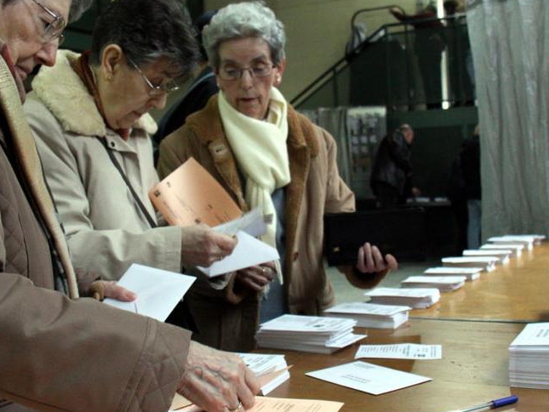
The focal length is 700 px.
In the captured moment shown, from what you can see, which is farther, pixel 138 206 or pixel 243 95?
pixel 243 95

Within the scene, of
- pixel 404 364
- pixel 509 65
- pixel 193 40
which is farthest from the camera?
pixel 509 65

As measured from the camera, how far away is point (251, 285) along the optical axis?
2.37m

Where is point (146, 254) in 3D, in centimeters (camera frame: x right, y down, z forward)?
(-34, 13, 184)

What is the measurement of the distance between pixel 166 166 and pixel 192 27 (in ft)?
2.34

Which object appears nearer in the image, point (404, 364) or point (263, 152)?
point (404, 364)

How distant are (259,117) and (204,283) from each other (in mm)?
705

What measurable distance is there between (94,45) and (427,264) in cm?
780

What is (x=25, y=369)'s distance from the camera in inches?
35.6

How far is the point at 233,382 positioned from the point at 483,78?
4020 millimetres

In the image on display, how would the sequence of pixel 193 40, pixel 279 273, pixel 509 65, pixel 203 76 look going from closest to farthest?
pixel 193 40, pixel 279 273, pixel 203 76, pixel 509 65

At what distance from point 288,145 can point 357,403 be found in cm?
145

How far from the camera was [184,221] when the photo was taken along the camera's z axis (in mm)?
2156

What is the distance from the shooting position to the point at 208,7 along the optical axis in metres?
12.8

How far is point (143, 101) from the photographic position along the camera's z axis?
2.01 metres

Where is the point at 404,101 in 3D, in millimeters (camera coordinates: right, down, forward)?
(1815, -1456, 9922)

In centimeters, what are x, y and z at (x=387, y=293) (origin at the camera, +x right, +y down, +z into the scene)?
(39, 30, 246)

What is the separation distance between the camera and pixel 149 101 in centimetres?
204

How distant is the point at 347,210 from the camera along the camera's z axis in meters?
2.87

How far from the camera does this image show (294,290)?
2560 mm

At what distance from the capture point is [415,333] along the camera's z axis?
6.63 ft

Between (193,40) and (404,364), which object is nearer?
(404,364)

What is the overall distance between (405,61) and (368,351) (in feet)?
28.0
